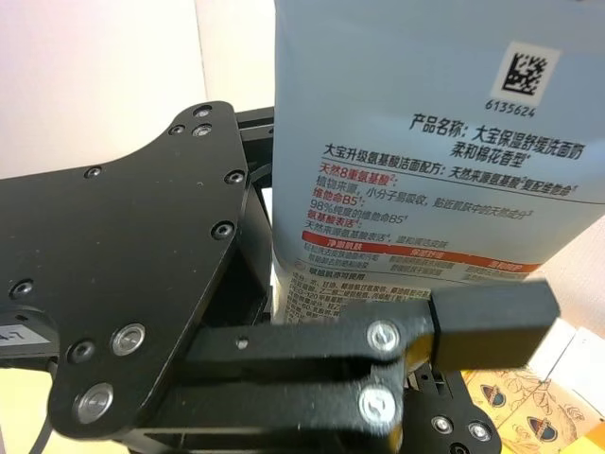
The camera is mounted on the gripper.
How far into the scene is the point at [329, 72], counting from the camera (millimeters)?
Around 79 millimeters
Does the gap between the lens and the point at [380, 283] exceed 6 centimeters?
Yes
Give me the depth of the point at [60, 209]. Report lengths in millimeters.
Around 125 millimeters
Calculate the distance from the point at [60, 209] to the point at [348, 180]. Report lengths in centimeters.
Around 9.9 centimeters
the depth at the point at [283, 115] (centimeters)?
Around 9.1 centimeters
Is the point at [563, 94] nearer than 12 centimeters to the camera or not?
Yes
